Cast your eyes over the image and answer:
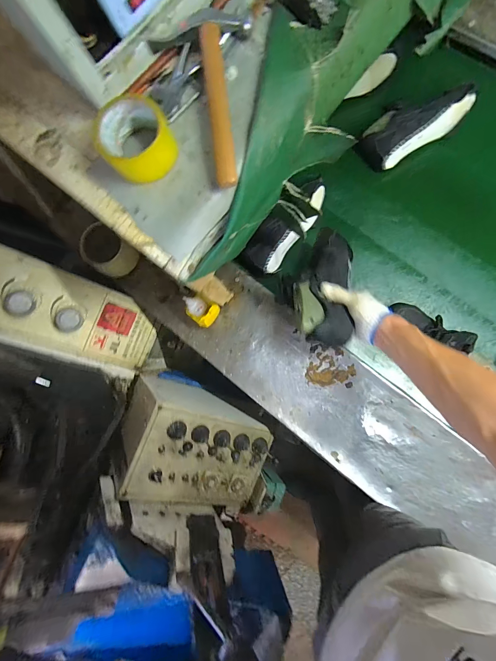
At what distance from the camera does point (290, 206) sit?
1.804 ft

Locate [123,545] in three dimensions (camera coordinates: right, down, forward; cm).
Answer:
(-24.0, 41.5, 58.1)

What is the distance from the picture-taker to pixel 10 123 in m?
0.466

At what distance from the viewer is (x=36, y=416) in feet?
2.158

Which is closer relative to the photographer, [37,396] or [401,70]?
[37,396]

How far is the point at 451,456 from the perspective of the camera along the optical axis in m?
0.636

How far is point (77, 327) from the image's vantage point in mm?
709

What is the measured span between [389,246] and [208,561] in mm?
791

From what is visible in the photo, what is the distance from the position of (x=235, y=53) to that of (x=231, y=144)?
0.151 meters

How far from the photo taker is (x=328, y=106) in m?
0.447

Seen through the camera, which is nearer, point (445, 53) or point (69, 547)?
point (69, 547)

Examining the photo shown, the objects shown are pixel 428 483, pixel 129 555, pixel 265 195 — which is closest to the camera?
pixel 265 195

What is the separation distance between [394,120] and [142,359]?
0.864 m

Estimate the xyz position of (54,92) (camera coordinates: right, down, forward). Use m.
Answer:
(-0.287, -0.353, 0.447)

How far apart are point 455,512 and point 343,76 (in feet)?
2.723

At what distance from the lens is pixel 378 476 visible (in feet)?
2.214

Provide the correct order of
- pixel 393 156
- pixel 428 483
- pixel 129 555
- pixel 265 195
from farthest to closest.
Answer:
pixel 393 156 > pixel 428 483 > pixel 129 555 > pixel 265 195

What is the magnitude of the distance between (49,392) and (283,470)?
0.946 m

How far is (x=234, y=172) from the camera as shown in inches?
15.15

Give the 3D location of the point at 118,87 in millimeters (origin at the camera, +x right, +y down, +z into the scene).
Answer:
(-178, -334, 414)

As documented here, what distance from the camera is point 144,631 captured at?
1.608 feet

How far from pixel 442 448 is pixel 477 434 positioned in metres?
0.331

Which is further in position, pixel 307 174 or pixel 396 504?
pixel 307 174
